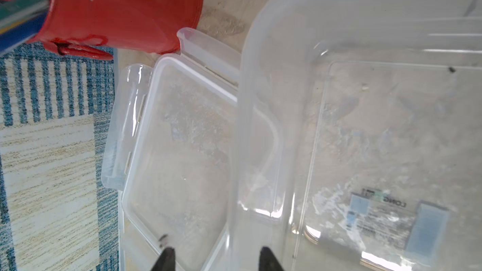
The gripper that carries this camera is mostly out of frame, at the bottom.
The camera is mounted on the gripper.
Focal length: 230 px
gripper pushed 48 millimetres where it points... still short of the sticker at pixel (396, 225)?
No
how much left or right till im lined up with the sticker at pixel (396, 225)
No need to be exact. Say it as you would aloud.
Right: one hundred ten millimetres
